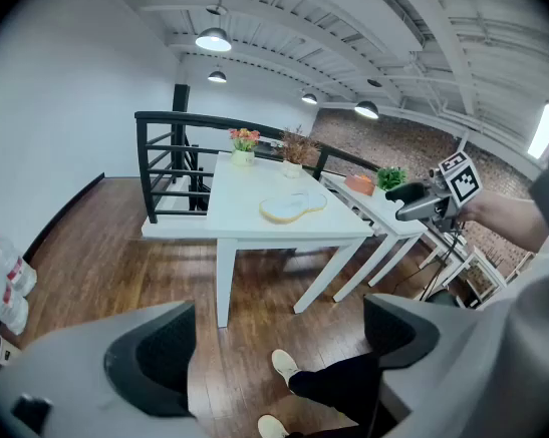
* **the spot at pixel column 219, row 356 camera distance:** 65 centimetres.
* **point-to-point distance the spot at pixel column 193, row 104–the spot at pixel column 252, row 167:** 532 centimetres.
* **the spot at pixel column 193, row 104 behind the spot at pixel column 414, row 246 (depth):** 149 centimetres.
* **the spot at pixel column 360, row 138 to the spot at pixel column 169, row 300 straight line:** 600 centimetres.
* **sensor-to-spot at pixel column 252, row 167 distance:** 83 centimetres.
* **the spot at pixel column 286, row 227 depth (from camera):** 44 centimetres.
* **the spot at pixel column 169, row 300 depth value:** 83 centimetres.
